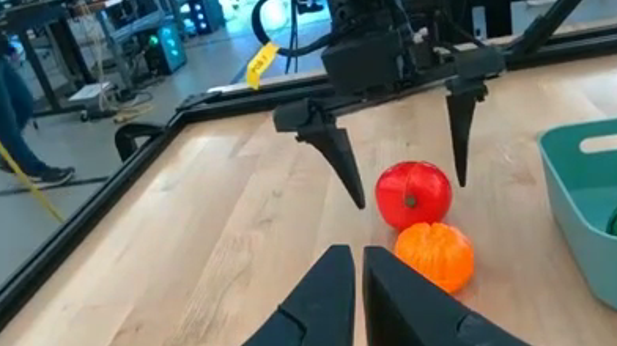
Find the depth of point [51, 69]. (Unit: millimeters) Somewhere near 4486 millimeters.
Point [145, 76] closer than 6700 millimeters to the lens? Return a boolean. true
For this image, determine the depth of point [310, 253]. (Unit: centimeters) It's 42.0 centimeters away.
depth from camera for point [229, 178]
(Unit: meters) That's 0.592 meters.
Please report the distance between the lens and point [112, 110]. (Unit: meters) I'd say 4.031 meters.
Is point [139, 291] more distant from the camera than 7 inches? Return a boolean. true
